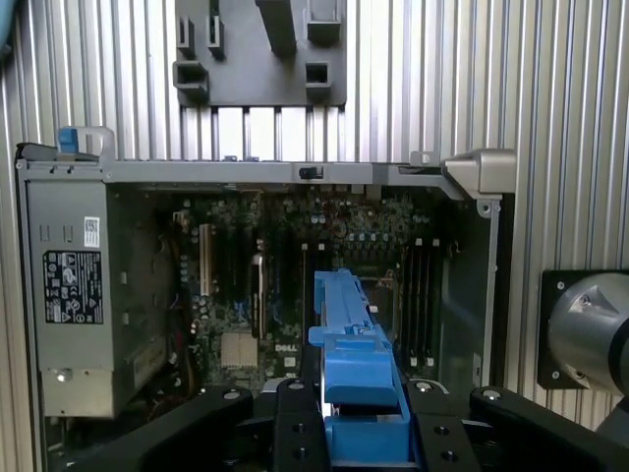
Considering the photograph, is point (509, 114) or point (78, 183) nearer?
point (78, 183)

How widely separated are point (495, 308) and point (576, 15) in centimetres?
40.0

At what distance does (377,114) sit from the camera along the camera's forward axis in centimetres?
48.8

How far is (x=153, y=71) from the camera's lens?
0.476 meters

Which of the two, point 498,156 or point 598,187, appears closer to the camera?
point 498,156

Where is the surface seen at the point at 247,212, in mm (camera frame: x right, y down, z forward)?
(-82, -35, 477)

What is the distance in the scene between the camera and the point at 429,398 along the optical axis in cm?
10.9

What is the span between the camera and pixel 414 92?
487 millimetres

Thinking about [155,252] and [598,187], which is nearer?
[155,252]

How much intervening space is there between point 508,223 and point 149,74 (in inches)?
17.35

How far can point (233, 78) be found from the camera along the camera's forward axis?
0.474 meters

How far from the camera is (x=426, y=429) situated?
0.306 feet

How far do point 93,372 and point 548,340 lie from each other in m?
0.536

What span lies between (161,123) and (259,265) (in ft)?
0.750

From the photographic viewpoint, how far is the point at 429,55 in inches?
19.06

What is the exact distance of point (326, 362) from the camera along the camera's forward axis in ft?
0.370

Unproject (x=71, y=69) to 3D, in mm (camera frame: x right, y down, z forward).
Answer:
(-300, -212, 475)

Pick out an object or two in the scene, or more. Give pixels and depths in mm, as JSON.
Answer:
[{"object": "motherboard", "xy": [296, 266], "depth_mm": 481}]
